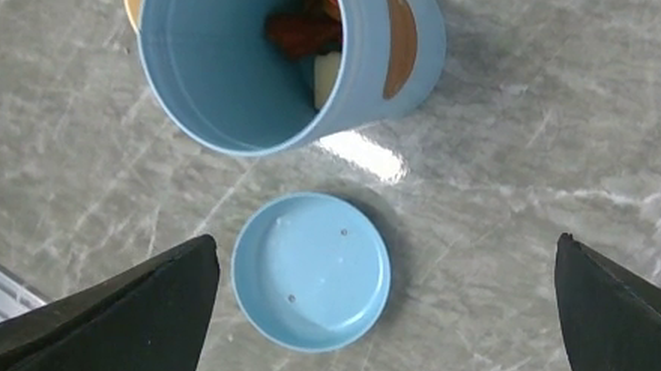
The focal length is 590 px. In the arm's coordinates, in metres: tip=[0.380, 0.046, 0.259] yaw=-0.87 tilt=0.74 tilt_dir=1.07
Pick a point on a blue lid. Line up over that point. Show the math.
Blue lid: at (310, 259)
Spot straight below the gripper: (521, 135)
Gap right in the image ≈ -0.147 m
Gap up in the image ≈ -0.094 m
Image right, in the arm's axes = (cos(yaw), sin(yaw)) = (cos(-0.87), sin(-0.87)) = (0.645, -0.764)
Image up, in the arm's axes = (-sin(yaw), cos(yaw)) = (0.764, 0.645)
Move = gap right * image right + gap up * image up = -0.147 * (0.645, -0.764) + (-0.094) * (0.764, 0.645) = (-0.167, 0.052) m
Goal = tip + move = (0.380, 0.046) + (-0.167, 0.052) = (0.213, 0.098) m
Length of the move = sqrt((-0.167)^2 + 0.052^2) = 0.175 m
Lined up to begin with (within 0.02 m)? 0.175 >= 0.02, so no
